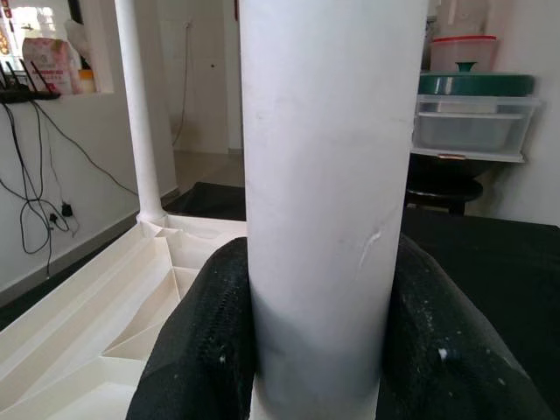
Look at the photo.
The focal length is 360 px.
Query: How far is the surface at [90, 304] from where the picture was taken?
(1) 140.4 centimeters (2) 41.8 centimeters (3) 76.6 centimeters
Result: 2
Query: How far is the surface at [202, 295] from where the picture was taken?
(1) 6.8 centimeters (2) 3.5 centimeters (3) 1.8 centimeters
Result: 1
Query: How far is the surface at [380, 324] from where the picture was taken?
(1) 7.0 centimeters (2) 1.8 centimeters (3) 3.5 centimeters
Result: 1
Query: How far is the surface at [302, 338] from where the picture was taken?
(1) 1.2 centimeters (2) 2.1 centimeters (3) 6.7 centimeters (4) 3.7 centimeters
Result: 3
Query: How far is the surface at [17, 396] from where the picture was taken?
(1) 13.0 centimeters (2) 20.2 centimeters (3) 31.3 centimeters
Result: 3
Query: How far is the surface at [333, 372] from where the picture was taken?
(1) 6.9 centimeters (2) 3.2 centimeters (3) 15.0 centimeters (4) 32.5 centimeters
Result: 1
